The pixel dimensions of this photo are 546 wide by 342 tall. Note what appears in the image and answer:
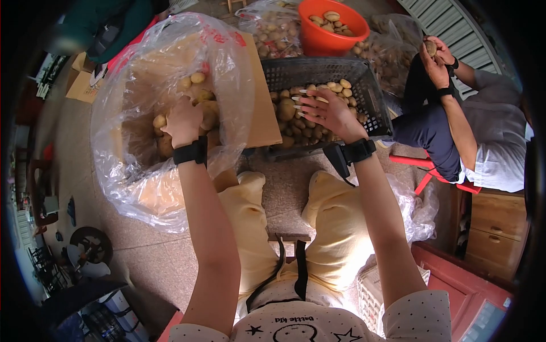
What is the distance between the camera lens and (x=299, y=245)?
0.542 metres

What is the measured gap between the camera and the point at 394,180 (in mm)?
675

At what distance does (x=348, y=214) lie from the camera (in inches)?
12.88

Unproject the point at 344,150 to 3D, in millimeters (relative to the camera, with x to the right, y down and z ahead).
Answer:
(136, -56, 306)

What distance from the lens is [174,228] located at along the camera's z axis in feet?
1.341

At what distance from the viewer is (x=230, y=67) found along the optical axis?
0.303 m

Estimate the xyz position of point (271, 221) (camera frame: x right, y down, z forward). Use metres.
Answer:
(-0.004, 0.189, 0.800)

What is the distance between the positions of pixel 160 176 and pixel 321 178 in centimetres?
50.4

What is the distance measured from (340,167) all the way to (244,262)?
0.884ft

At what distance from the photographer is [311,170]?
0.800 m

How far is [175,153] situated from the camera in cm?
24.2

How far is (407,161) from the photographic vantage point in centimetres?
82.2

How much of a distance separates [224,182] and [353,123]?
293mm

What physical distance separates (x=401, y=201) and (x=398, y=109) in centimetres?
51.2

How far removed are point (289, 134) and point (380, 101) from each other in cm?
41.2

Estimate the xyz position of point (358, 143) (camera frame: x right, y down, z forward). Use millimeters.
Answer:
(155, -65, 280)

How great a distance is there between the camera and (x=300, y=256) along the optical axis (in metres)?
0.482
